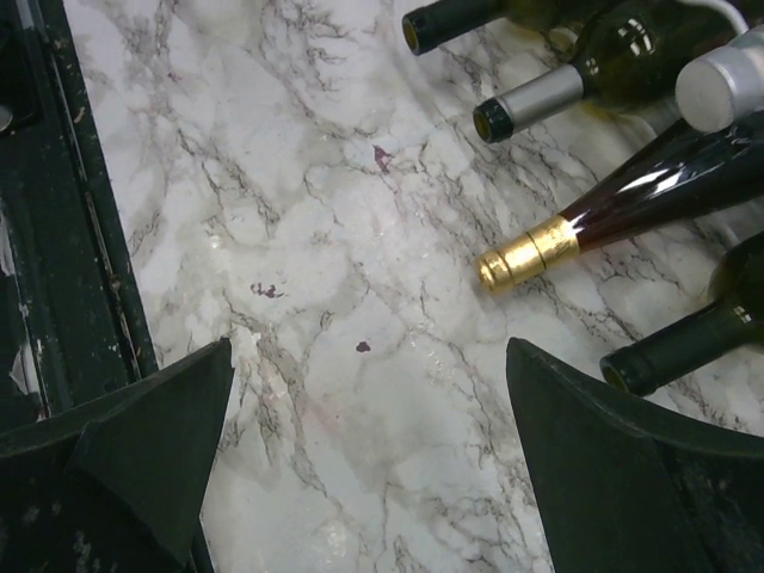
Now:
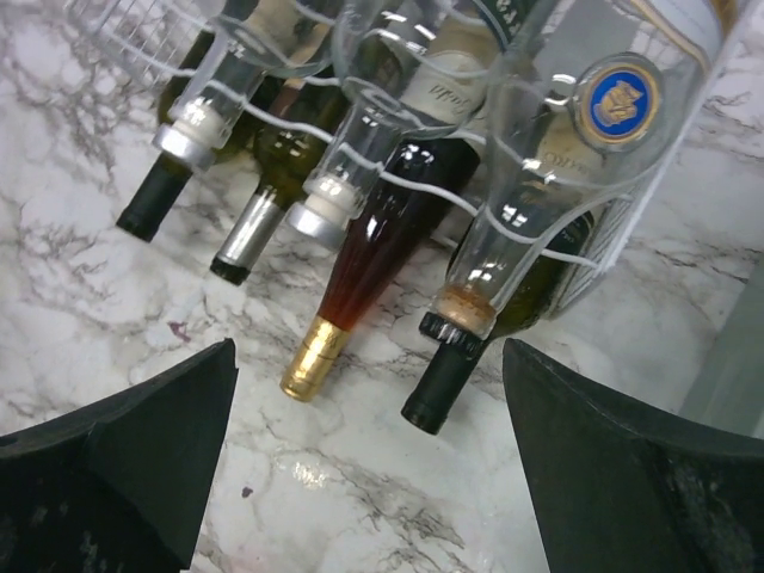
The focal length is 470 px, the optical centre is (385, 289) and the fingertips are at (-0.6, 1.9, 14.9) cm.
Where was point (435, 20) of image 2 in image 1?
out of view
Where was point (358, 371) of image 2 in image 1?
[547, 302]
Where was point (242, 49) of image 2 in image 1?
out of view
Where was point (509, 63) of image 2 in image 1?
out of view
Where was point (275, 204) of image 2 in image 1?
[582, 85]
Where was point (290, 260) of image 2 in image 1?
[534, 159]
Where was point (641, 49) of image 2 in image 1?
out of view
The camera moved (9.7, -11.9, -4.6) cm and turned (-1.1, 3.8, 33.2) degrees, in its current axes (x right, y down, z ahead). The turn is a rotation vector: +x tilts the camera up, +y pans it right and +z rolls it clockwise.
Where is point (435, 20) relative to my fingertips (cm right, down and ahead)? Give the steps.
In image 1: out of view, so can't triangulate
Depth ≈ 21.9 cm
Right of the camera ≈ 2.3 cm
Down from the camera ≈ -12.7 cm
From the fingertips = (right, down, depth) − fingertips = (2.3, -12.7, 21.9) − (-0.6, 1.9, 14.9) = (2.9, -14.6, 7.0) cm
Between the fingers? no
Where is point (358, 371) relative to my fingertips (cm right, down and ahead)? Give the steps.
In image 1: (547, 302)
Lens distortion: small
Corrected for the turn = (547, 302) rotated by (1.1, -3.8, -33.2) degrees = (493, 213)
Shift in y = 213 − 371 = -158 px
Pixels from centre = 213 − 289 = -76 px
Depth = (focal length × move down − pixels from centre × move ahead) ÷ shift = (470 × (-11.9) − (-76) × (-4.6)) ÷ (-158) = (-5593 − 349.6) ÷ (-158) = -5942.6 ÷ (-158) = 37.6 cm
Right of the camera = (x − centre x) × depth ÷ focal length = (358 − 385) × 37.6 ÷ 470 = -2.2 cm
Down from the camera = (y − centre y) × depth ÷ focal length = (371 − 289) × 37.6 ÷ 470 = 6.6 cm
From the fingertips = (right, down, depth) − fingertips = (-2.2, 6.6, 37.6) − (-0.6, 1.9, 14.9) = (-1.6, 4.7, 22.7) cm
Between the fingers? no
